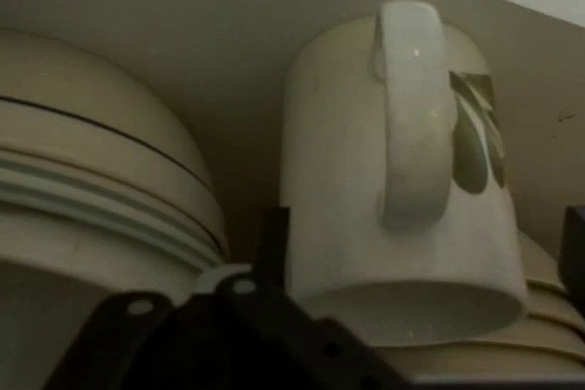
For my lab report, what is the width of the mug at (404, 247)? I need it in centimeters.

7.4 cm

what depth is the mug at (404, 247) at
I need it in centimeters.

17.7 cm

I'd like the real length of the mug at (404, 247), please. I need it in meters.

0.122 m

